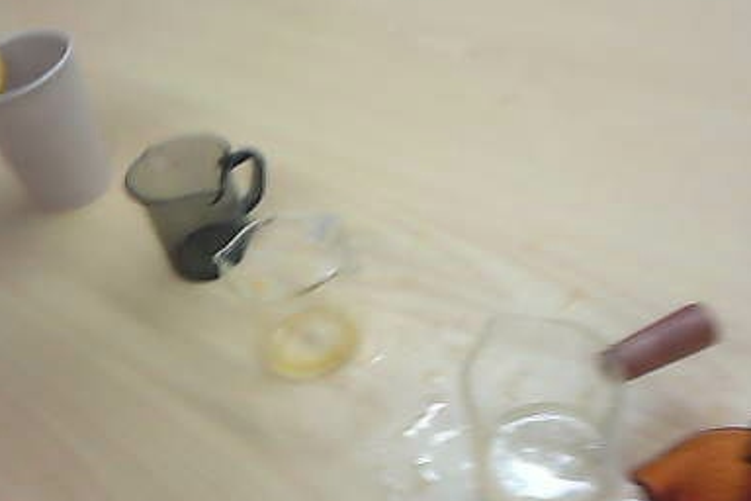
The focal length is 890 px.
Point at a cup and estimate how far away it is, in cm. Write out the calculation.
Pixel: (178, 181)
Opposite edges: (131, 164), (242, 227)
Apparent size = √((242 - 131)² + (227 - 164)²) = 128 px
Actual size ≈ 6.9 cm
Distance = focal length · actual size / apparent size = 890 · 6.9 / 128 = 48.0 cm
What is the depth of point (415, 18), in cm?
66.1
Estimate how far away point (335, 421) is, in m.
0.41
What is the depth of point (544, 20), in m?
0.62
